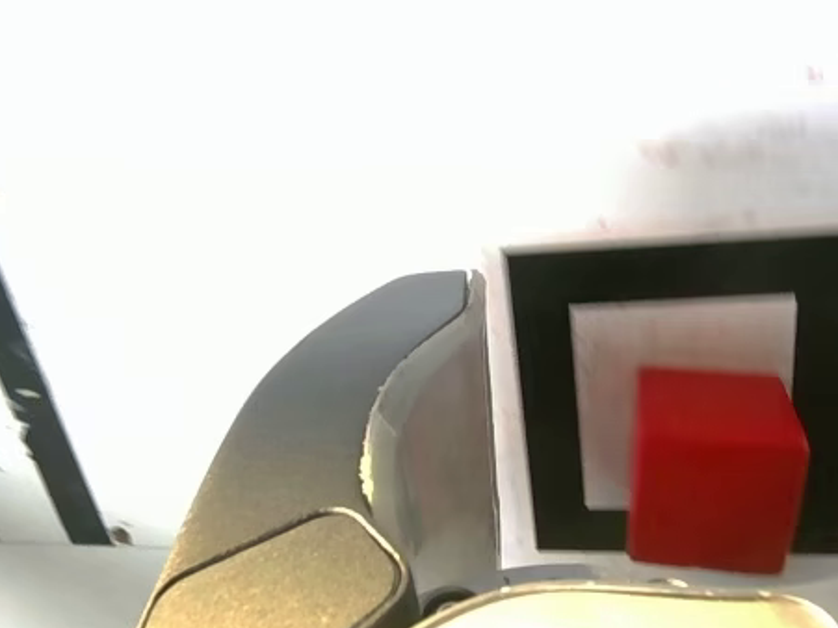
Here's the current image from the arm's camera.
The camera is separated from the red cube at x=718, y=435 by 18cm.
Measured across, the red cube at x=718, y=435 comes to 4cm.
